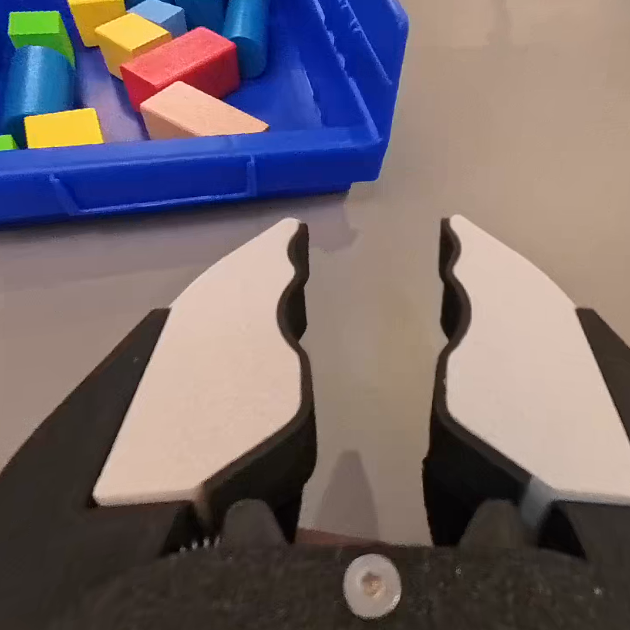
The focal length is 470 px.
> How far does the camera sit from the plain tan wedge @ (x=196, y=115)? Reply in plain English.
Around 242 millimeters.
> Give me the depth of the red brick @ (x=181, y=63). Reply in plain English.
About 262 millimeters from the camera.
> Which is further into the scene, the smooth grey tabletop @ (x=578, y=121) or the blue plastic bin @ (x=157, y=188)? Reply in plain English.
The smooth grey tabletop is the farther one.
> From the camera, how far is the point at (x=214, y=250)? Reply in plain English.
The camera is 240 millimeters from the point at (x=214, y=250).
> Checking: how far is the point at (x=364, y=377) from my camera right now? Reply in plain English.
Estimated at 209 millimeters.
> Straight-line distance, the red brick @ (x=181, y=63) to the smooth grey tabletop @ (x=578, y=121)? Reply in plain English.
270 millimeters
